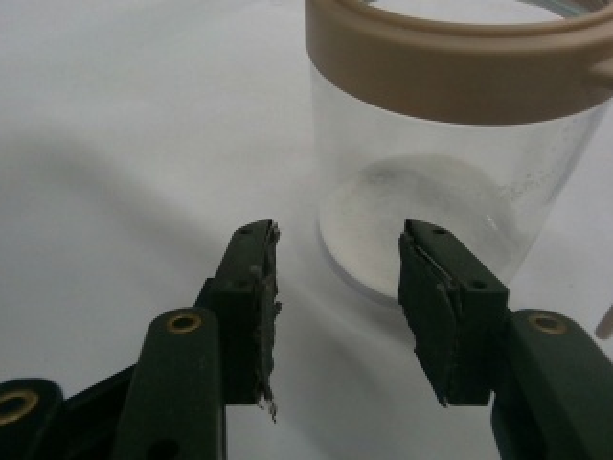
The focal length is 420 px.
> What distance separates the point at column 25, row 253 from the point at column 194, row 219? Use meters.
roughly 0.072 m
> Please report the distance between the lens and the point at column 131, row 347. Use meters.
It's roughly 0.143 m from the lens.
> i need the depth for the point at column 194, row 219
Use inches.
The point at column 194, row 219 sits about 7.1 in away.
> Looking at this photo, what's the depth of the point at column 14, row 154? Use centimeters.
Looks like 21.7 cm.
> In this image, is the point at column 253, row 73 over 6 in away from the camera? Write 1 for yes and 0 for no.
1
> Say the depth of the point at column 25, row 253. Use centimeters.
Approximately 17.3 cm.
